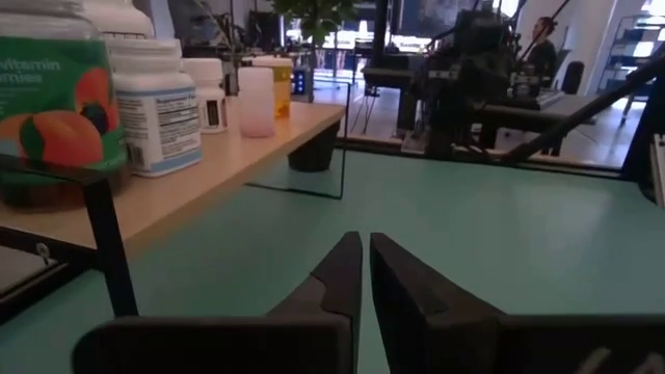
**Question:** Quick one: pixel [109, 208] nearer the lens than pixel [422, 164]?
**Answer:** Yes.

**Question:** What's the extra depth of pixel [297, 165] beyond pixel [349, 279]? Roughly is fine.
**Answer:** 581mm.

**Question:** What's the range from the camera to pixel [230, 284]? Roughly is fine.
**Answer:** 339mm.

